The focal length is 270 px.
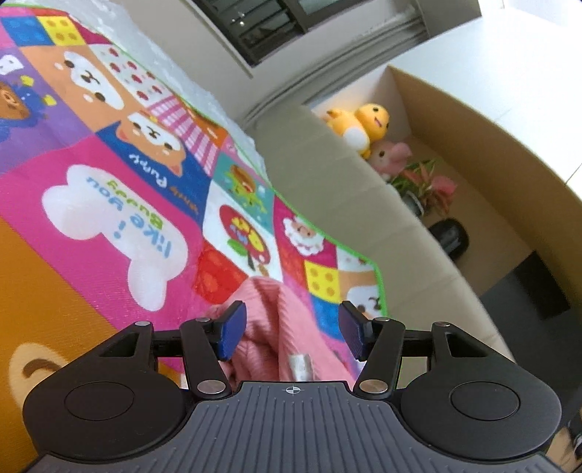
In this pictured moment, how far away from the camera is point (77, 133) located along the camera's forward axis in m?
0.208

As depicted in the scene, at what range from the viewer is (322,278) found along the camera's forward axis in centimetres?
63.3

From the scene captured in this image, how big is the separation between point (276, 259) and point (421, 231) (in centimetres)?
41.1

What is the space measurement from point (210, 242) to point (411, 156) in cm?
142.3

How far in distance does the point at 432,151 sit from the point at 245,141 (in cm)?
106.1

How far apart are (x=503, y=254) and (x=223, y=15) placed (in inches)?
87.81

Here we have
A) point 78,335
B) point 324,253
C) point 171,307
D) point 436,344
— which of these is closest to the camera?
point 436,344

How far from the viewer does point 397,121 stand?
56.53 inches

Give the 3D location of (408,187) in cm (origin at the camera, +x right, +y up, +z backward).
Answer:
(43.1, 18.1, -93.9)

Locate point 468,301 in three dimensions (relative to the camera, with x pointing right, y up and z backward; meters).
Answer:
(0.410, -0.148, -0.529)

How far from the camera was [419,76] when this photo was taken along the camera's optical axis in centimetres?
105.9

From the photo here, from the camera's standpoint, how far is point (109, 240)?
17.1cm

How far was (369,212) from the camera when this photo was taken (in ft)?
2.544

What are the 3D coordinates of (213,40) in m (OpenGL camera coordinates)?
(-0.531, 1.351, -1.484)

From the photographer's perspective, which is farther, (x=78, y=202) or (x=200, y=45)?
(x=200, y=45)

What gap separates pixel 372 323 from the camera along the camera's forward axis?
0.339 ft

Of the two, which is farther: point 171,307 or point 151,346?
point 171,307

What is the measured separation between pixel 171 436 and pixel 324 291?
0.581 m

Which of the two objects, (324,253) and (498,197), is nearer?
(324,253)

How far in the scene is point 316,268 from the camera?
64.4cm

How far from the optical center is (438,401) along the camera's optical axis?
0.166ft

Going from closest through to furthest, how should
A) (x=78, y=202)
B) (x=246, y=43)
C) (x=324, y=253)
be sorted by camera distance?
(x=78, y=202) < (x=324, y=253) < (x=246, y=43)

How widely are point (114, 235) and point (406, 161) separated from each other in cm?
141.2
